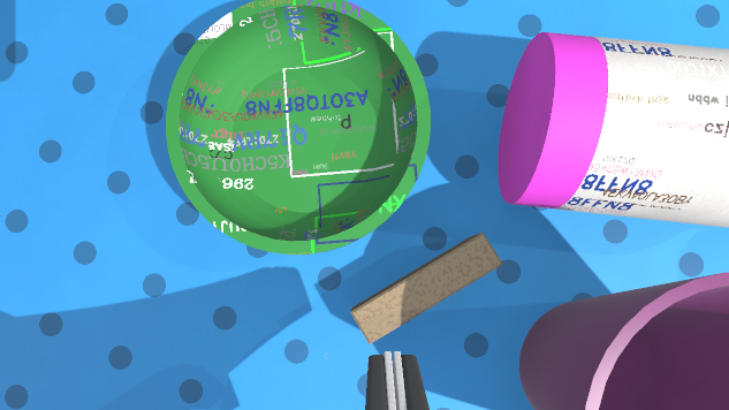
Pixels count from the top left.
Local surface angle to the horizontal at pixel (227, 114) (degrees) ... 37
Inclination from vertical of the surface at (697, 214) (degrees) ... 14
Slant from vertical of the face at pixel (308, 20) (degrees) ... 18
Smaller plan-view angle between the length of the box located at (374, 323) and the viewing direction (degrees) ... 63
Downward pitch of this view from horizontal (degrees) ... 82
